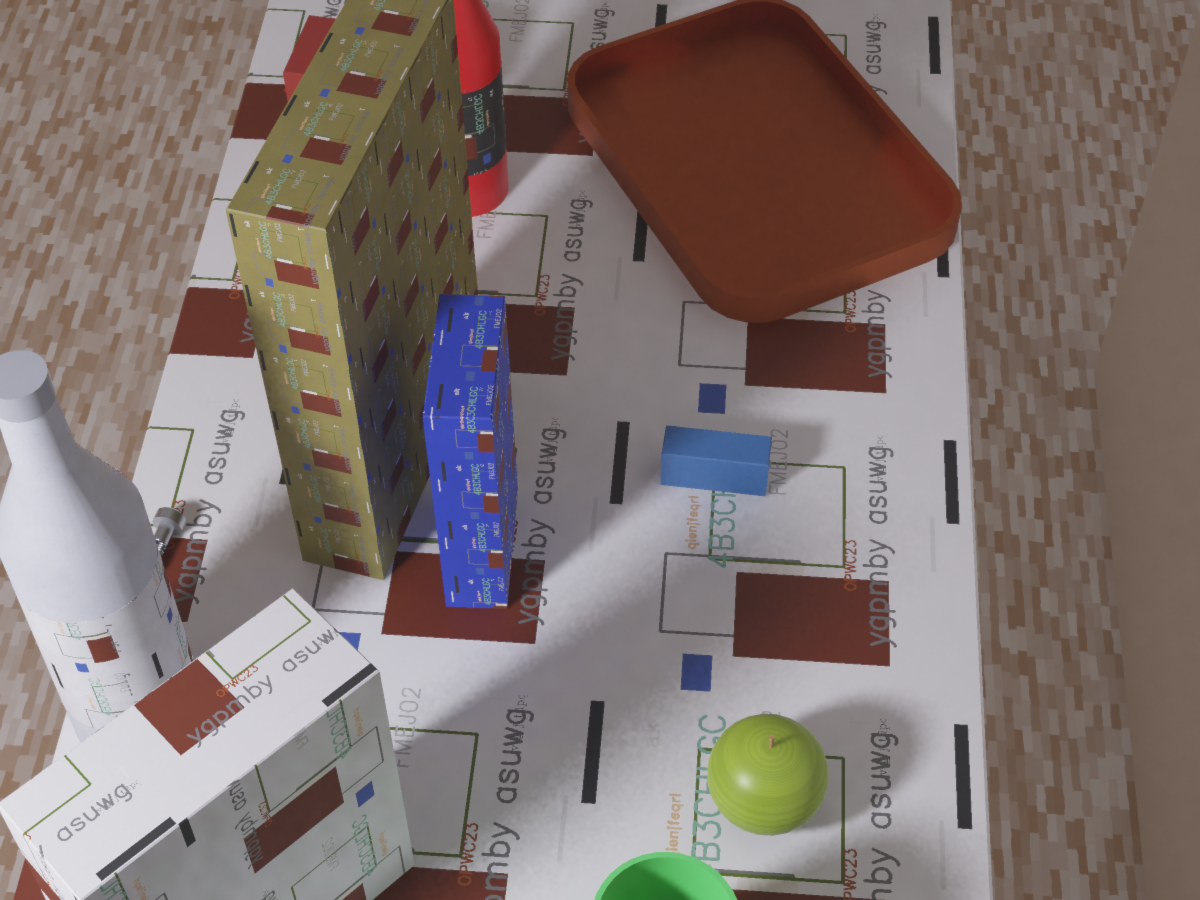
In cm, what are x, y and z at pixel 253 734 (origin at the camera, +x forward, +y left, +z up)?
(90.5, 16.0, -13.1)

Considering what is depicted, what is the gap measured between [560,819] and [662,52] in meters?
0.651

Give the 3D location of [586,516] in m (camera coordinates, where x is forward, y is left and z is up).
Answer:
(1.232, 0.008, -0.042)

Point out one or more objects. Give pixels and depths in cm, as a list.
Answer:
- box [472, 449]: 106.8 cm
- bolt [167, 526]: 121.3 cm

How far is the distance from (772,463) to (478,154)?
11.90 inches

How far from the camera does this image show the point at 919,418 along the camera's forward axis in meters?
1.279

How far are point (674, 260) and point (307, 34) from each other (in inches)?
12.59

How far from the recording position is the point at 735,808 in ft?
3.483

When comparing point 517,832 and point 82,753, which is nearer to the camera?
point 82,753

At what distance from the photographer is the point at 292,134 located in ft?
3.303

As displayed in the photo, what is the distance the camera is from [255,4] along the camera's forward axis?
2.841 meters

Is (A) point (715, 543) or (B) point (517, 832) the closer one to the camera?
(B) point (517, 832)

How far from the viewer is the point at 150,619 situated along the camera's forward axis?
1039 millimetres

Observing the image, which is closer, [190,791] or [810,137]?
[190,791]

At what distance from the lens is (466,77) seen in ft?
4.251

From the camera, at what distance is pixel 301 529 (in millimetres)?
1184

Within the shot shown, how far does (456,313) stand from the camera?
1093mm

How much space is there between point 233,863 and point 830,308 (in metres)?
0.600
